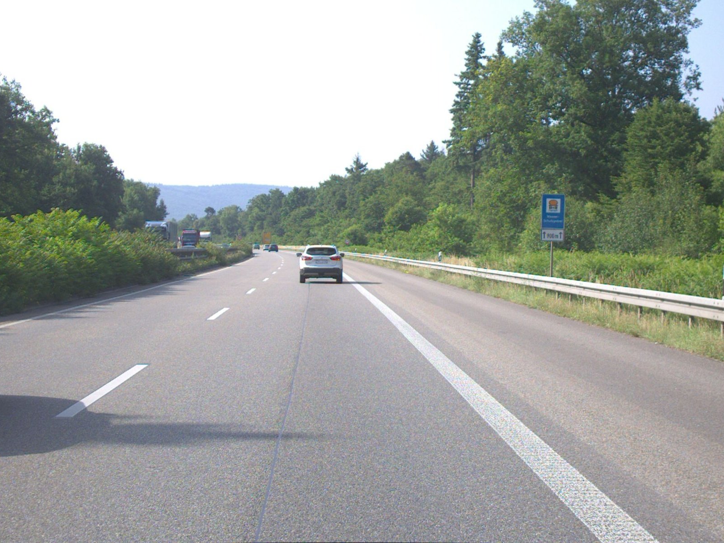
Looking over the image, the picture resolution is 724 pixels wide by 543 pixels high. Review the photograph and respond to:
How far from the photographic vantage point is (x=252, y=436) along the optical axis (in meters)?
12.2

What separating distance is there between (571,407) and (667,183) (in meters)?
60.9

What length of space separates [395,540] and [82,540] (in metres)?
1.61

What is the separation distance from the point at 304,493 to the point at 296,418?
405cm

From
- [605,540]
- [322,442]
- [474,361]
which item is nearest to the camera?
[605,540]

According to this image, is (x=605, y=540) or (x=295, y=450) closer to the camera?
(x=605, y=540)

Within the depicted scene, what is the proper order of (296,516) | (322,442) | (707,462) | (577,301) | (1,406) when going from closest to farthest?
(296,516), (707,462), (322,442), (1,406), (577,301)

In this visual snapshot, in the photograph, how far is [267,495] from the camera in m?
9.39

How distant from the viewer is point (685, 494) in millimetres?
9570

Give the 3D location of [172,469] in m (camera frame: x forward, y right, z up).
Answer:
(10.34, -1.27, -1.31)

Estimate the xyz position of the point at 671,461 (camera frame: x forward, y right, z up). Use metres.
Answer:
(11.05, 2.20, -1.34)

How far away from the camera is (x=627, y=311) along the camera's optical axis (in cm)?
2965

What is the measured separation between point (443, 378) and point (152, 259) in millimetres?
42692

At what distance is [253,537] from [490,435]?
15.7ft

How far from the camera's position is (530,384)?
56.0 ft

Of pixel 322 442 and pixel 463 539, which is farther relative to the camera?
pixel 322 442

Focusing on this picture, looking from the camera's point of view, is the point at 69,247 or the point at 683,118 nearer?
the point at 69,247

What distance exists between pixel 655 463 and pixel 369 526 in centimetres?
321

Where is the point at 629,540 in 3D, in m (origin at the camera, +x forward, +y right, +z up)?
(8.08, 1.39, -1.39)

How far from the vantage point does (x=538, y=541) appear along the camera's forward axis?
7.99 meters

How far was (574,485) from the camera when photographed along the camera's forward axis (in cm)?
990

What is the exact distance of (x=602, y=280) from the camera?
1340 inches

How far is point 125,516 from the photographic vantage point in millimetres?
8642
